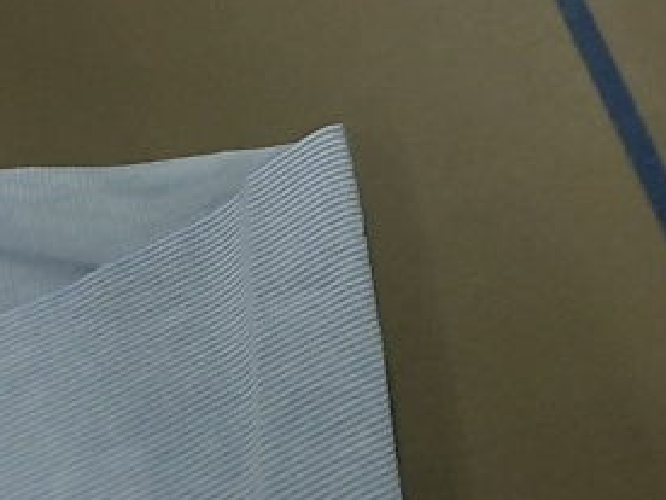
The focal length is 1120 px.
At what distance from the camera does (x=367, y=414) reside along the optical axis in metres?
0.369

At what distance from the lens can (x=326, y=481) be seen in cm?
36.8

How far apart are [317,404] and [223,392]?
3.8cm

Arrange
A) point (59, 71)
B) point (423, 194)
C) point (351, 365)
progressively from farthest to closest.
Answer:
point (59, 71), point (423, 194), point (351, 365)

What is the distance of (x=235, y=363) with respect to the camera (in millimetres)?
395

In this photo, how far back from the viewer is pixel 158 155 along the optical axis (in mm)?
429

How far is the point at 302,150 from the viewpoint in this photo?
1.309 feet

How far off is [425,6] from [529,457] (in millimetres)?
170

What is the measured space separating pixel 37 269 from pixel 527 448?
7.62 inches

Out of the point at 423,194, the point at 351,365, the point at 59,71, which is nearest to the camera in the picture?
the point at 351,365

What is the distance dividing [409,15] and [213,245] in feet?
0.373

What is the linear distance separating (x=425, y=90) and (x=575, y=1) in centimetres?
6.5

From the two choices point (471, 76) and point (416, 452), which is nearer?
point (416, 452)

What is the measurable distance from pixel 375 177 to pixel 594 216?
80 mm

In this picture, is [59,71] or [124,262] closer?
[124,262]

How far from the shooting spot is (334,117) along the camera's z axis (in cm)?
41.6

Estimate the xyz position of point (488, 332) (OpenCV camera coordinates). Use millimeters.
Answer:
(53, 28, 382)

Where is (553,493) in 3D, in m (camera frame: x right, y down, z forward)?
(0.071, 0.078, 0.364)

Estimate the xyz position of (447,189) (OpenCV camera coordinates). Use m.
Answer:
(0.041, -0.022, 0.398)

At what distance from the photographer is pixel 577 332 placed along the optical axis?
37.5cm

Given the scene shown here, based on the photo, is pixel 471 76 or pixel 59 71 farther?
pixel 59 71

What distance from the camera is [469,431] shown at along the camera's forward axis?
1.231ft

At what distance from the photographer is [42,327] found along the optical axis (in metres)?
0.420
